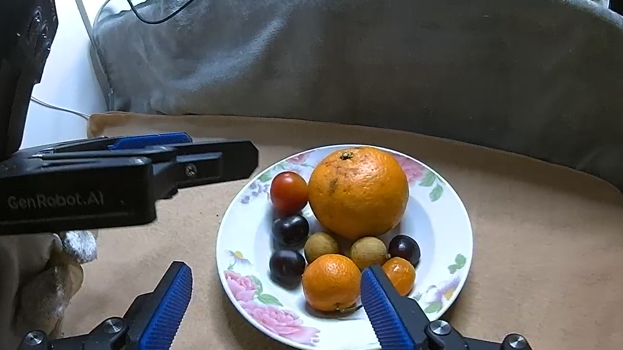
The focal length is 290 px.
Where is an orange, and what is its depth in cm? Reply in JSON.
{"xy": [357, 187], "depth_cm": 17.9}
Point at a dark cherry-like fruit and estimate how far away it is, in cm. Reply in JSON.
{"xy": [404, 247], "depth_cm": 17.9}
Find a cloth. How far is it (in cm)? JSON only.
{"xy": [420, 44], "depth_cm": 20.4}
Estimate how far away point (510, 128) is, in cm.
20.7
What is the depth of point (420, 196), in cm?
20.8
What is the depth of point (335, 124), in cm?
30.1
